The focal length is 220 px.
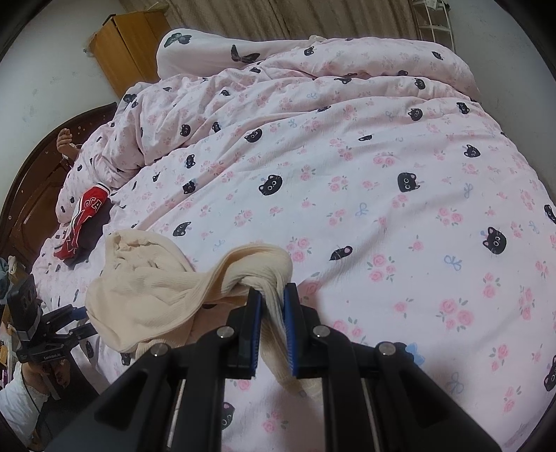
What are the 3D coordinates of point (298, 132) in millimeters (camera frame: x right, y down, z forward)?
(34, -152, 328)

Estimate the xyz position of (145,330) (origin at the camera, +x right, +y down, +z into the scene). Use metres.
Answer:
(-0.132, 0.103, 0.167)

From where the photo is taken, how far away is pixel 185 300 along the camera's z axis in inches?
6.54

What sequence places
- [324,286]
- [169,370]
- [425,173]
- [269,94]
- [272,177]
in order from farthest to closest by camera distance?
[269,94] → [272,177] → [425,173] → [324,286] → [169,370]

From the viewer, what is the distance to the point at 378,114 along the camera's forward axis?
0.979 feet

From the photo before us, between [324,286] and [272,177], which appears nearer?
[324,286]

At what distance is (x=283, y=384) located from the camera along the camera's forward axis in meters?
0.12

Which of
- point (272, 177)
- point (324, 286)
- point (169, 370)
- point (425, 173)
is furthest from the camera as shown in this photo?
point (272, 177)

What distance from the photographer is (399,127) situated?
0.28 meters

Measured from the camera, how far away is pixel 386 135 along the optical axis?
26.8 cm

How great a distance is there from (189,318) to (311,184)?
0.20m

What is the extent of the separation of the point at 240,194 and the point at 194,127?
11.36 inches

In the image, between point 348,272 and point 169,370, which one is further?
point 348,272

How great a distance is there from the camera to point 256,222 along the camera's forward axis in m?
0.26

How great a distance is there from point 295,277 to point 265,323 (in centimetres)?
7.7

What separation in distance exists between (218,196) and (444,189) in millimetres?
305

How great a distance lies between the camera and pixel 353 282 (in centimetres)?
16.4

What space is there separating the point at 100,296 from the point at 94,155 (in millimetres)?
703

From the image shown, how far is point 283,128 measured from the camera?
0.35 meters

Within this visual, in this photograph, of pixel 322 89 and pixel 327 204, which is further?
pixel 322 89

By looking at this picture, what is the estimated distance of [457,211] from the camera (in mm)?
164

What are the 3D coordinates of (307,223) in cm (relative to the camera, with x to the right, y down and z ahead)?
(3.1, -0.3, 22.9)

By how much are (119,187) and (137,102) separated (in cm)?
32.2
